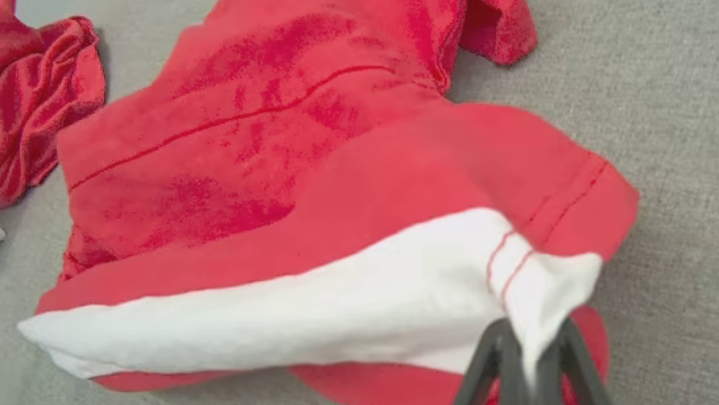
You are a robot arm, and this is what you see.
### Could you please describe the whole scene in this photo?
A red piece of clothing with a broad white stripe lies loosely on a grey, fabric-like surface. Dark gripper fingers at the bottom edge are at the white part of the cloth, and more crumpled red fabric is visible at the left.

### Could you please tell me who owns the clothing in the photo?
Sorry, the photo can't show that.

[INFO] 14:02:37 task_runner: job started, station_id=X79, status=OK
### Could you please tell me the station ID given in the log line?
The station ID is X79.

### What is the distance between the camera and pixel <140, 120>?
~11.3 inches

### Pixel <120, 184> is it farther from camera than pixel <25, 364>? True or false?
False

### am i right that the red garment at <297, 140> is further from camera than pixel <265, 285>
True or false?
True

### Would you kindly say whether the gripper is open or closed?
The gripper appears to be closed on the fabric.

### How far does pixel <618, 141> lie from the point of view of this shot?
~8.4 inches

